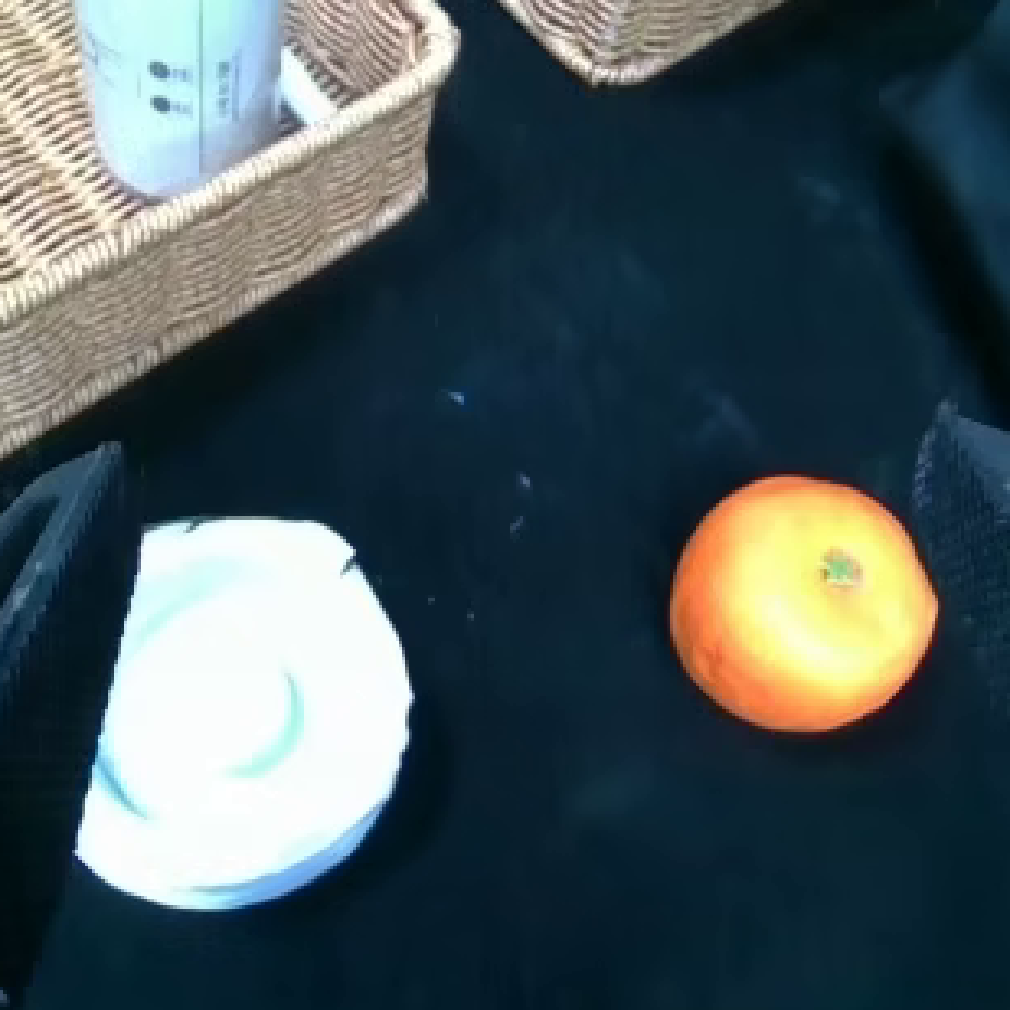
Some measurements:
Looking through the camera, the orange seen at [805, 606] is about 29.2 centimetres away.
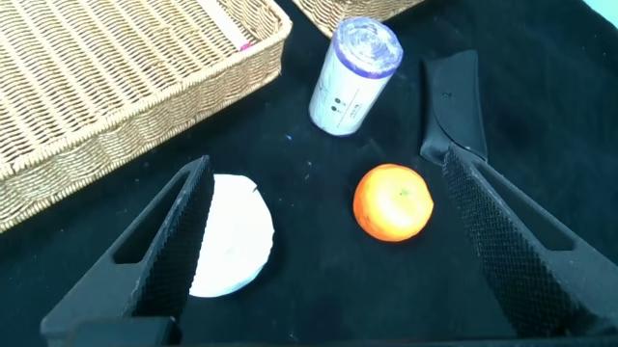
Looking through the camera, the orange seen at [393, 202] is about 28.4 centimetres away.
